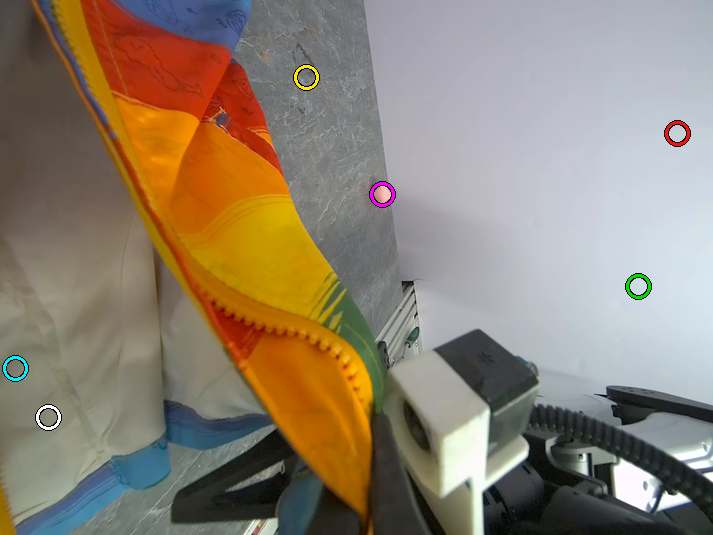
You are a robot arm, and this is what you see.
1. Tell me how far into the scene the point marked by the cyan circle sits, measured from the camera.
5.6 inches.
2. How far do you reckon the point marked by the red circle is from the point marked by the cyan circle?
Around 30.4 inches.
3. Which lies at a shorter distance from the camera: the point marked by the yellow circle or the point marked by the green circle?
the point marked by the yellow circle
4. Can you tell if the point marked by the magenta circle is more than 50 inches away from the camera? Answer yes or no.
no
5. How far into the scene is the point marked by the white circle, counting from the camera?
It's roughly 6.1 inches from the lens.
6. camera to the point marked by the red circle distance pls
Close to 18.2 inches.
